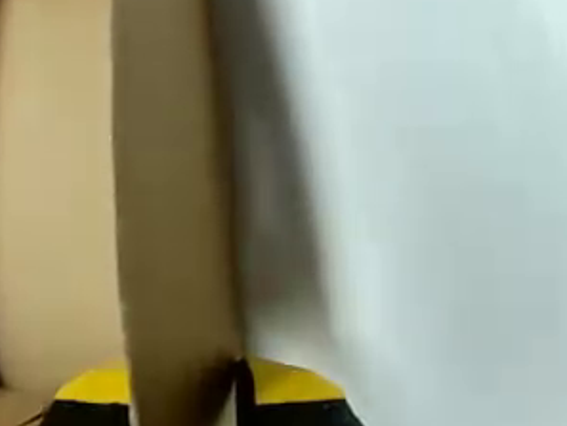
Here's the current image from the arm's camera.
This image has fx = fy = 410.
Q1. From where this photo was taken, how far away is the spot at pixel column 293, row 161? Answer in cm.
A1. 15.1 centimetres.

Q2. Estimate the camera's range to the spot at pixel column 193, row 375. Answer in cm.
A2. Somewhere near 9.1 centimetres.

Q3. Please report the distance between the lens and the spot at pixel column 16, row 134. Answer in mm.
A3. About 170 millimetres.

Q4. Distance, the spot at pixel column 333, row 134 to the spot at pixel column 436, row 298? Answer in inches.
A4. About 2.9 inches.

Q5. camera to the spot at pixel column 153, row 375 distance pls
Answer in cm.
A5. Somewhere near 7.2 centimetres.

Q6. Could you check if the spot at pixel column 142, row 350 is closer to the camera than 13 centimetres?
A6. Yes

